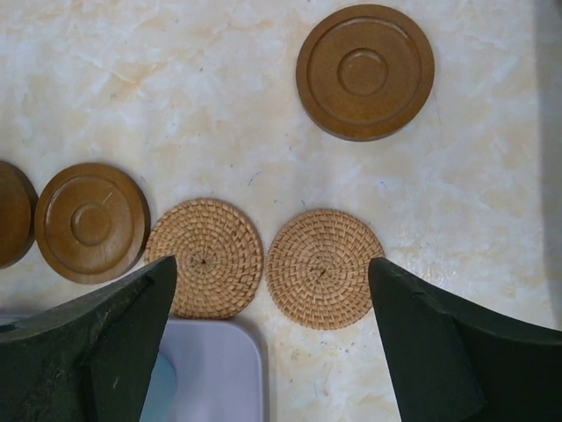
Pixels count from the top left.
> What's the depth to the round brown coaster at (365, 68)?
around 27.9 cm
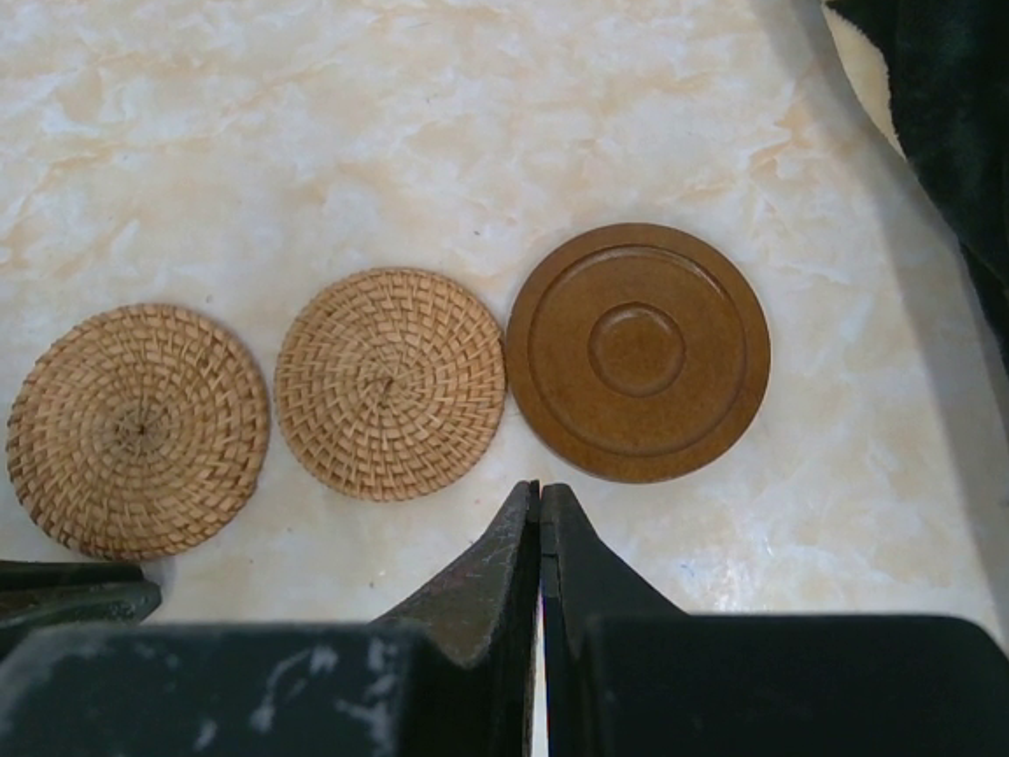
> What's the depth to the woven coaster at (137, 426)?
around 28.2 cm
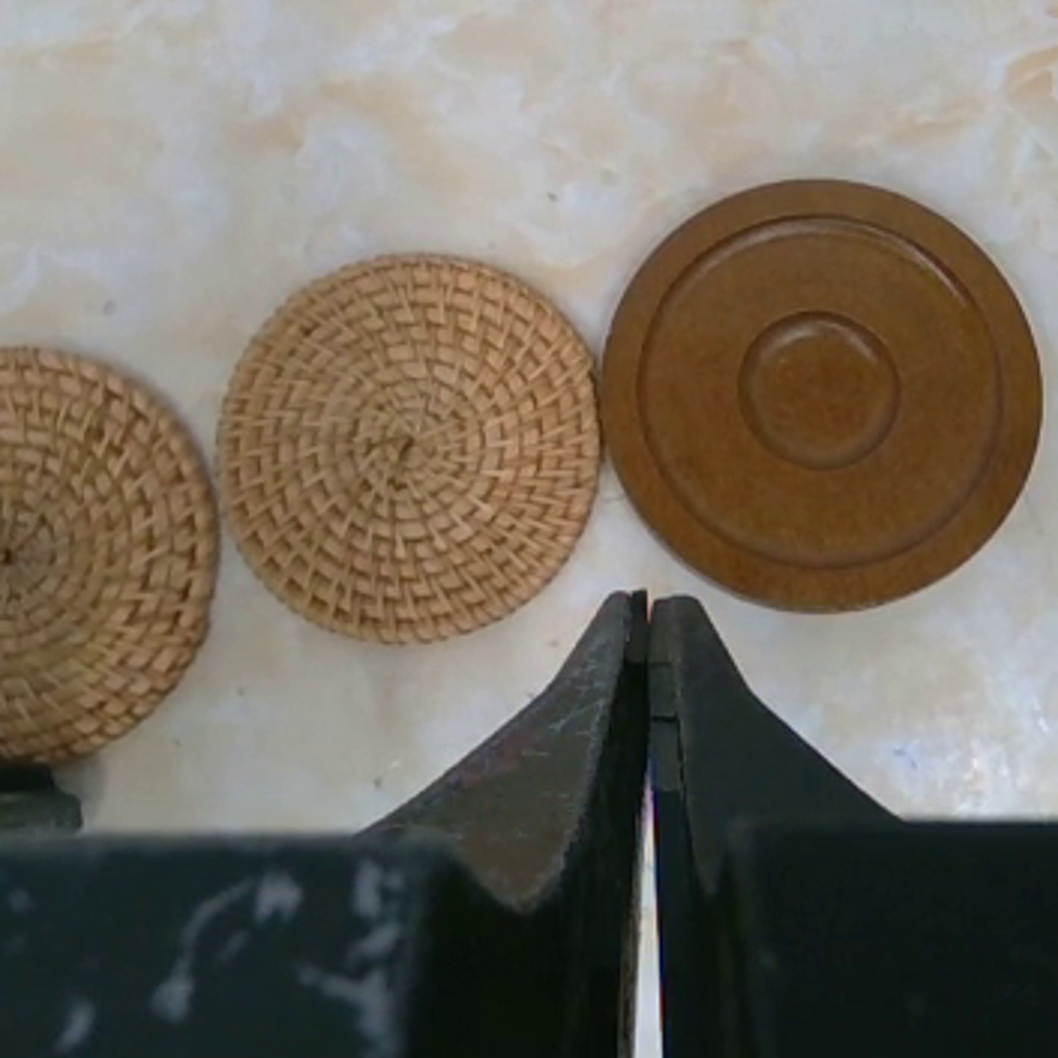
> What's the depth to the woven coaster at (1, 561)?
around 29.0 cm
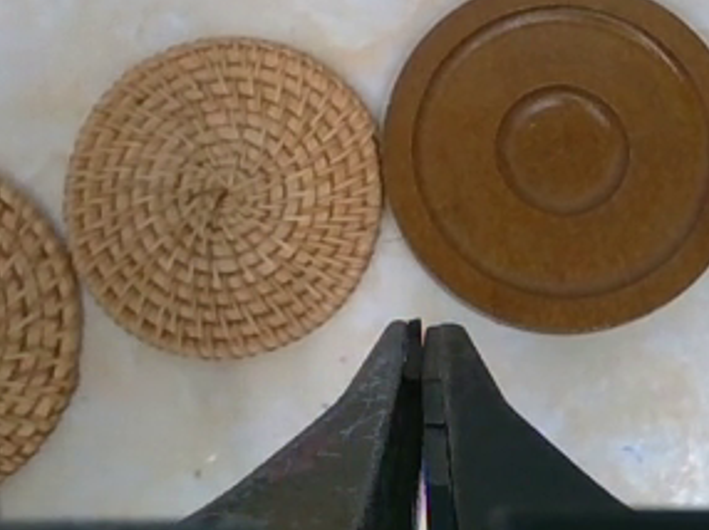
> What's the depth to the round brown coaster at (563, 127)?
around 29.7 cm
